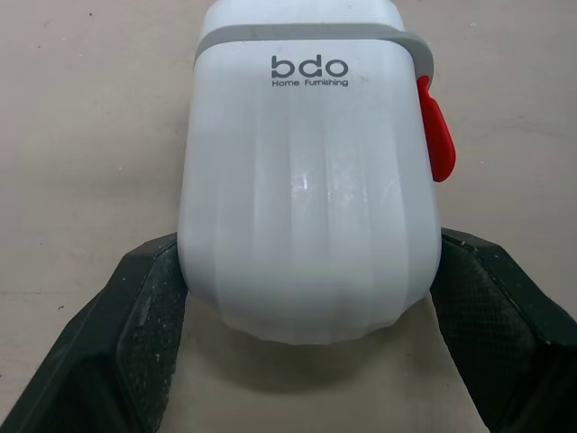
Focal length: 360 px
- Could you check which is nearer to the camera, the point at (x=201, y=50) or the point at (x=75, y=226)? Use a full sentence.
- Between the point at (x=201, y=50) and the point at (x=75, y=226), the lens is nearest to the point at (x=201, y=50).
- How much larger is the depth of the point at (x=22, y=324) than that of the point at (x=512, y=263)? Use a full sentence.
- Measured from the camera, the point at (x=22, y=324) sits behind the point at (x=512, y=263) by 3.5 centimeters.
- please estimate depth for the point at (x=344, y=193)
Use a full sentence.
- The estimated depth of the point at (x=344, y=193) from the camera is 7.4 centimeters.
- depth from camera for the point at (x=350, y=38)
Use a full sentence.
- Relative to the camera, the point at (x=350, y=38) sits at a depth of 9.0 centimeters.
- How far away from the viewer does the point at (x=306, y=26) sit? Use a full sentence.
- The distance from the camera to the point at (x=306, y=26) is 9.2 centimeters.
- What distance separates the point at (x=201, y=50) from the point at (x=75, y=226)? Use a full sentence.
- A straight line from the point at (x=201, y=50) to the point at (x=75, y=226) would be 7.2 centimeters long.
